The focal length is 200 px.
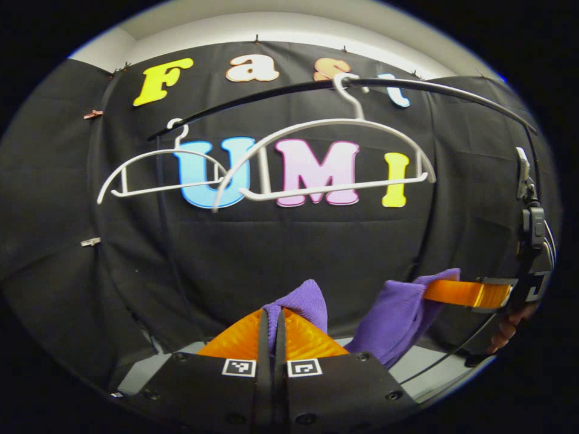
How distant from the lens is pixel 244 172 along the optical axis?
713 millimetres

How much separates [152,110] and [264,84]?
0.508 metres

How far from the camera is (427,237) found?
0.939 metres

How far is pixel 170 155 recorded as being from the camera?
24.68 inches

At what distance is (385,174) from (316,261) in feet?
1.852

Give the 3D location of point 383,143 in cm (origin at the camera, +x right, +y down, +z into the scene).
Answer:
(45.8, -39.7, 78.8)

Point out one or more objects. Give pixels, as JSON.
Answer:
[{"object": "black rail", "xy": [429, 87]}, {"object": "purple garment", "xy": [396, 319]}]

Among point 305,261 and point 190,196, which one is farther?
point 305,261

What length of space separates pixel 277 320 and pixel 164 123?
2.849ft

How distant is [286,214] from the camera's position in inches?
29.58

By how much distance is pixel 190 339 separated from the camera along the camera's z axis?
888 mm

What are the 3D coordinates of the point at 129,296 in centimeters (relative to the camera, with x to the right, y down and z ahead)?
(-84.4, 48.5, 67.6)

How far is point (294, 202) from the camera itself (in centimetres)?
74.2

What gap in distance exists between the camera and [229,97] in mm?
629

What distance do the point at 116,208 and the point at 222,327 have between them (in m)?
0.906

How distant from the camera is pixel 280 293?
84.5 cm
